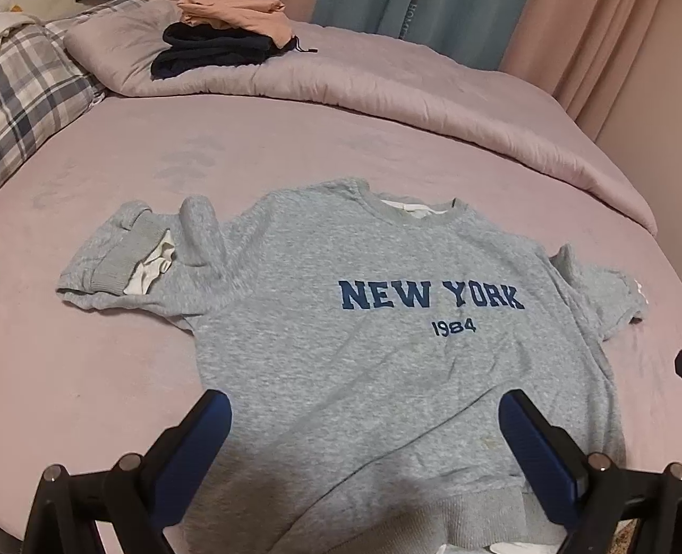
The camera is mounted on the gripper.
Query: What's the depth of the point at (429, 129) in this frame? A rough figure will do. Tell me briefly.
Result: Approximately 566 mm.
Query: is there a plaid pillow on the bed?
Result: yes, on the left side
Query: Find the distance between the rolled pink duvet at (422, 96) and the small grey sweatshirt at (368, 356). A rough figure will do. Tell me briefly.
Result: About 520 mm.
Query: Between the small grey sweatshirt at (368, 356) and the rolled pink duvet at (422, 96), which is at greater depth? Answer in a sentence.
Result: The farther one is the rolled pink duvet.
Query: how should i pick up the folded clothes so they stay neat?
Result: support the stack from underneath
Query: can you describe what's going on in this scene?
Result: a grey top with printed lettering is laid out on a pink bed, with two dark gripper fingers reaching in from the bottom. behind it there's a bunched pink duvet with a small stack of folded dark and peach fabric on it. a plaid pillow is on the left and curtains hang in the background.
